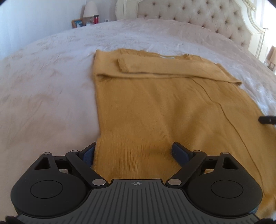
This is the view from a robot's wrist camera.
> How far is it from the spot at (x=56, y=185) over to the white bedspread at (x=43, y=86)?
21.3 centimetres
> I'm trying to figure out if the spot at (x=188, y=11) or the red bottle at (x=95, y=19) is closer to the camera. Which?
The spot at (x=188, y=11)
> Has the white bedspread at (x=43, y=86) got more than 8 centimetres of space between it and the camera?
Yes
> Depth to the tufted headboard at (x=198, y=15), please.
84.1 centimetres
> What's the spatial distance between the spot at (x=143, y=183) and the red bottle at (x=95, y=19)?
150.0 centimetres
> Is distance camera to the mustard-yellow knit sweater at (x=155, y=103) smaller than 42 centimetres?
Yes
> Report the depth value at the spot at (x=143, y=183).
5.9 centimetres
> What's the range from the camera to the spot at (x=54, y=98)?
16.5 centimetres
